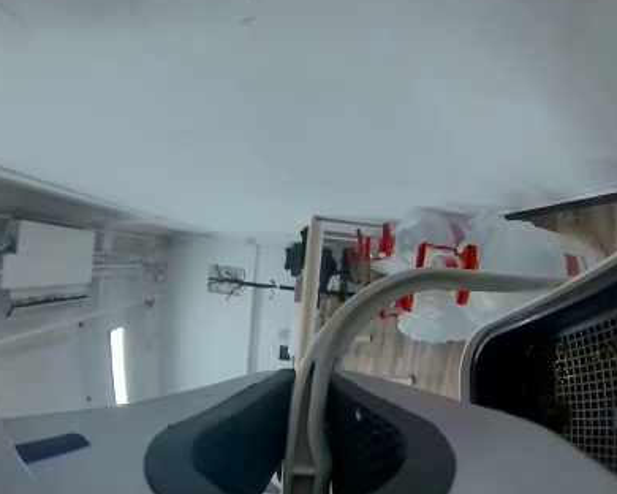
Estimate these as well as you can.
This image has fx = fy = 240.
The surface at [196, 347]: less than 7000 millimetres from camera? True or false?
true
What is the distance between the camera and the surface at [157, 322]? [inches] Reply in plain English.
The surface at [157, 322] appears at a camera distance of 120.5 inches.
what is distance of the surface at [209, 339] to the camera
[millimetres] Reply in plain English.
Relative to the camera, the surface at [209, 339] sits at a depth of 2999 millimetres.
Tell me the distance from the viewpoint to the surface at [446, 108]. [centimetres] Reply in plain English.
Seen from the camera, the surface at [446, 108] lies at a depth of 25.1 centimetres.
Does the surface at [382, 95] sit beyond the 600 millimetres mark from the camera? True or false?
false
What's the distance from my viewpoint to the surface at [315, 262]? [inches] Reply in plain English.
The estimated depth of the surface at [315, 262] from the camera is 47.6 inches.
